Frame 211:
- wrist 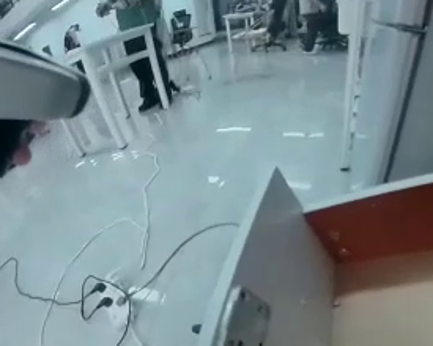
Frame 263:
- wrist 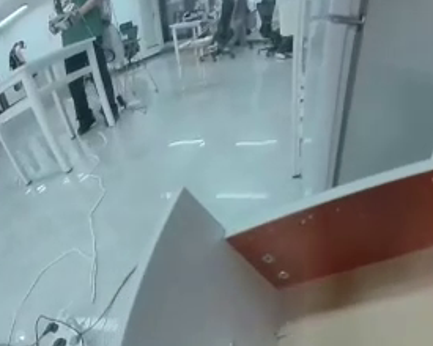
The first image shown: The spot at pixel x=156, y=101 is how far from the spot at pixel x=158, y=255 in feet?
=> Approx. 7ft
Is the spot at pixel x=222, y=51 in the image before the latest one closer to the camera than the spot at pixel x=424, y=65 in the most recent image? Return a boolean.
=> False
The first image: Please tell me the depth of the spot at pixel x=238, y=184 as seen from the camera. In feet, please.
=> Approx. 4ft
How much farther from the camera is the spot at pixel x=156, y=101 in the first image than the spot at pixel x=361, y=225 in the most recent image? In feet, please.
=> 8ft
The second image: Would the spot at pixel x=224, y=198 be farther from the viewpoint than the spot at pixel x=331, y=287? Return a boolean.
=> True
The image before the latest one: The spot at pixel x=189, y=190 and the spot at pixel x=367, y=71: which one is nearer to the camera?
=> The spot at pixel x=367, y=71
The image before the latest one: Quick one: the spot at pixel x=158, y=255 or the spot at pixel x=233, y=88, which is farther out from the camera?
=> The spot at pixel x=233, y=88
